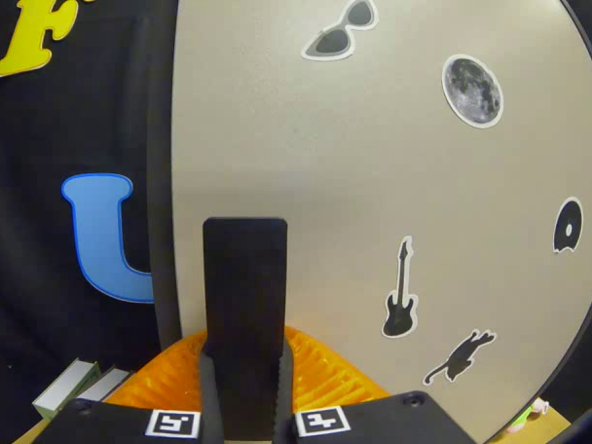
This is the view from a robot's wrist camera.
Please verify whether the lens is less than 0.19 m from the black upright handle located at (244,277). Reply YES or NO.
YES

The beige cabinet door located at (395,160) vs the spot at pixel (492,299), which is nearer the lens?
the beige cabinet door located at (395,160)

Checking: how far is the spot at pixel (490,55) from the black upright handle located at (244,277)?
0.196 m

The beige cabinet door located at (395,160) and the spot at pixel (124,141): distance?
0.568 m

